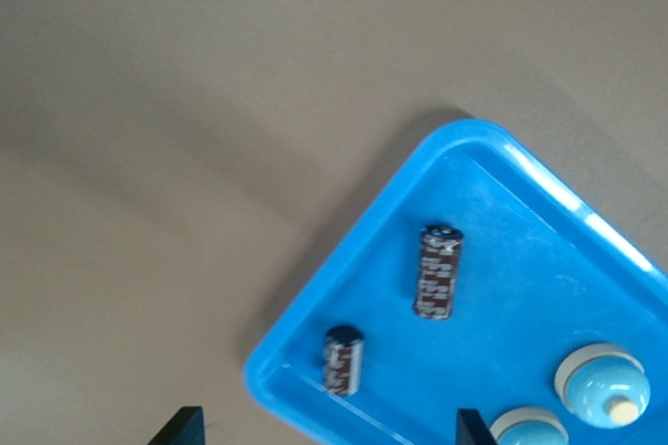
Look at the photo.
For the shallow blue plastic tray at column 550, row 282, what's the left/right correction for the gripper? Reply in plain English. The sideways correction needed to align the end effector with the shallow blue plastic tray at column 550, row 282 is 0.152 m to the right.
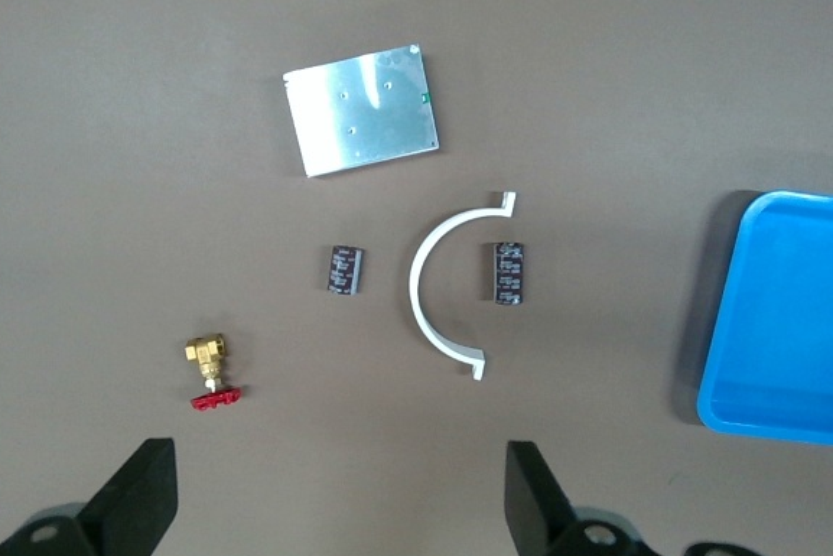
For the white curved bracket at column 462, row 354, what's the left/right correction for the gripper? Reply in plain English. The sideways correction needed to align the end effector with the white curved bracket at column 462, row 354 is 0.101 m to the right.
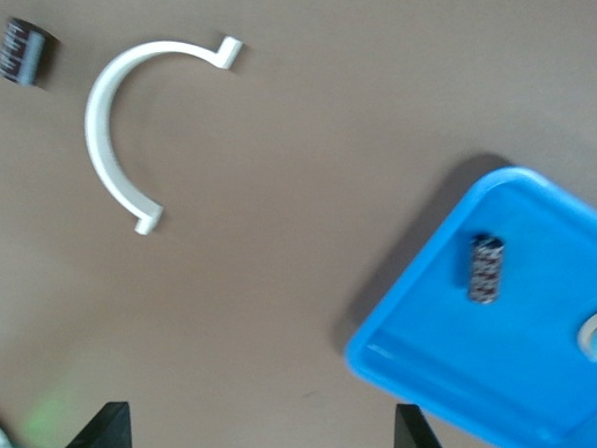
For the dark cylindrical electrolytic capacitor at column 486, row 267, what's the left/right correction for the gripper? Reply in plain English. The sideways correction needed to align the end effector with the dark cylindrical electrolytic capacitor at column 486, row 267 is 0.192 m to the right.
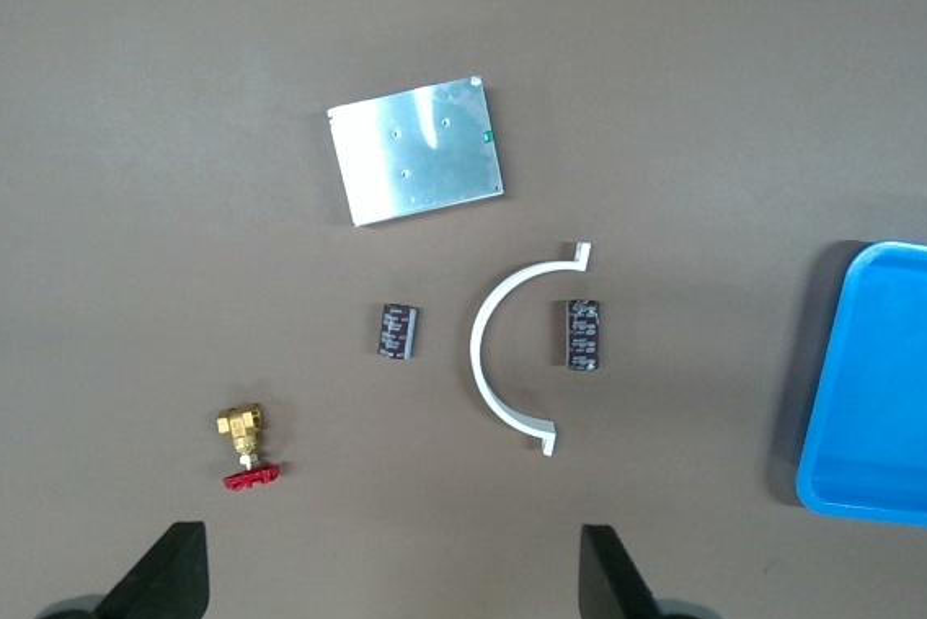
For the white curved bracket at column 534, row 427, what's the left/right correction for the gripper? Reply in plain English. The sideways correction needed to align the end effector with the white curved bracket at column 534, row 427 is 0.104 m to the right.
